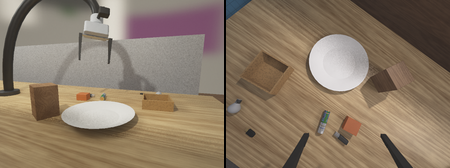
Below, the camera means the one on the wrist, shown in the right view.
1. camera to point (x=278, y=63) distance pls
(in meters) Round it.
That's 0.30m.
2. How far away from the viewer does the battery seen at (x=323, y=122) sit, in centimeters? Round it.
28cm or so.
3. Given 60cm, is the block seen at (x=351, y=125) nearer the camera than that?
Yep
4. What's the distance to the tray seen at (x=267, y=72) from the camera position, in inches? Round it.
12in.
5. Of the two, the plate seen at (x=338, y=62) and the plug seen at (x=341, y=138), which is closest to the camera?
The plug is closer.
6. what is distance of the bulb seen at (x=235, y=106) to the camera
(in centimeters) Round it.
That's 25cm.
